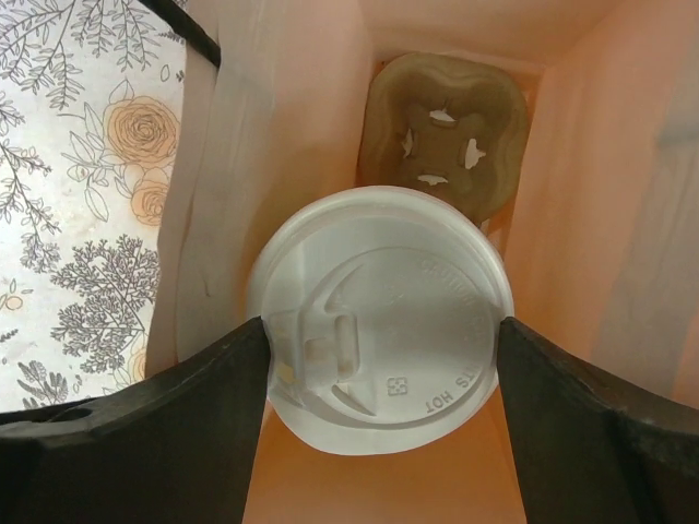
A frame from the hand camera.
camera depth of pixel <204, 413>	3.8 inches
depth at pixel <179, 377>	3.8 inches
d(pixel <179, 377>, pixel <94, 247>)	8.6 inches
lens-to-pixel <161, 440> distance	3.1 inches
camera range to pixel <359, 307>	5.6 inches
pixel <94, 247> depth from viewpoint	11.1 inches
